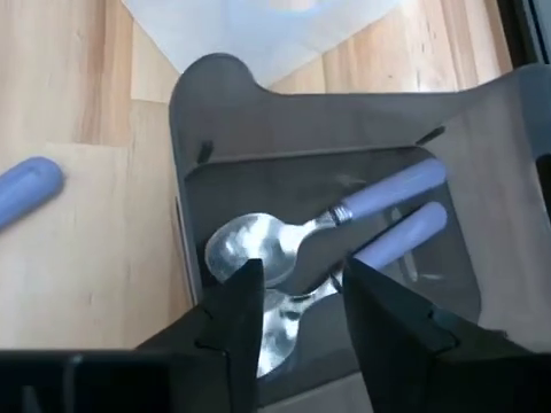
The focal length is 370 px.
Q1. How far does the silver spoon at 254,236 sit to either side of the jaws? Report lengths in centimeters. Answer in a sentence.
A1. The horizontal offset in the image from the tool tip to the silver spoon at 254,236 is 1.9 centimeters left.

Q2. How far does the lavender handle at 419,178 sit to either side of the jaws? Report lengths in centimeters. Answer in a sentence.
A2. The horizontal offset in the image from the tool tip to the lavender handle at 419,178 is 8.0 centimeters right.

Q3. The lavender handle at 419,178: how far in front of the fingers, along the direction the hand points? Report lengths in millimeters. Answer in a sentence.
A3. Only counting the approach direction, the lavender handle at 419,178 is forward of the fingertip plane by 125 millimeters.

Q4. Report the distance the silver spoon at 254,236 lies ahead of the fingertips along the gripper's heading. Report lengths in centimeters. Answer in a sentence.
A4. The fingertips would come level with the silver spoon at 254,236 after a forward move of 6.0 centimeters.

